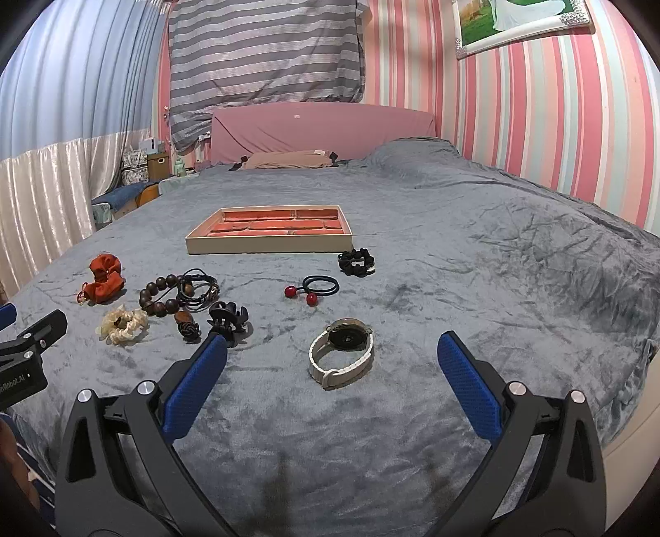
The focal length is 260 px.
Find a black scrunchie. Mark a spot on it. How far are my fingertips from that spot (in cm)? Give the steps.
Where the fingertips would meet: at (332, 333), depth ≈ 12.9 cm
Black scrunchie: at (347, 258), depth ≈ 43.8 cm
Ahead = object depth - fingertip depth = 43.8 - 12.9 = 30.9 cm
Right of the fingertips ≈ 2.8 cm
Down from the fingertips ≈ -4.5 cm
Total distance = √(ahead² + right² + down²) = √(30.9² + 2.8² + (-4.5)²) = 31.4 cm
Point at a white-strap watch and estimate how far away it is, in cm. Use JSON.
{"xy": [347, 334], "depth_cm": 26.7}
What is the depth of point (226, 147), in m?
1.93
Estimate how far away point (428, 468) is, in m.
0.14
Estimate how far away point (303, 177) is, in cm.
131.3
